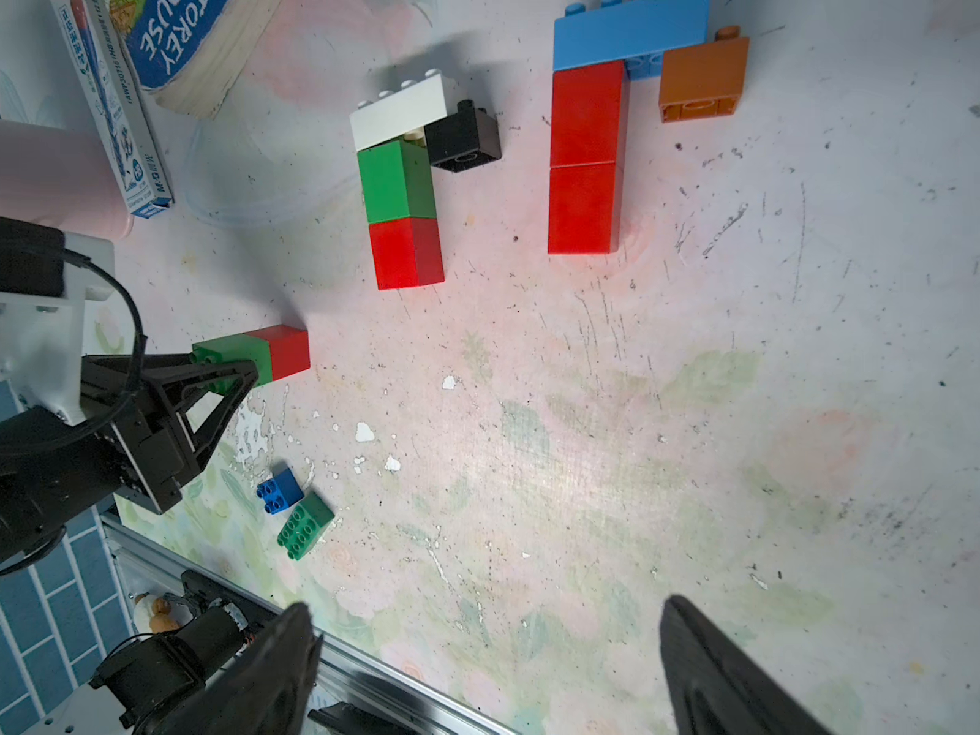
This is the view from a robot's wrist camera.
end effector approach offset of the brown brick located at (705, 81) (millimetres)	147
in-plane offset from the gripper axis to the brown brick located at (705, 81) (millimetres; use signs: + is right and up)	95, 115
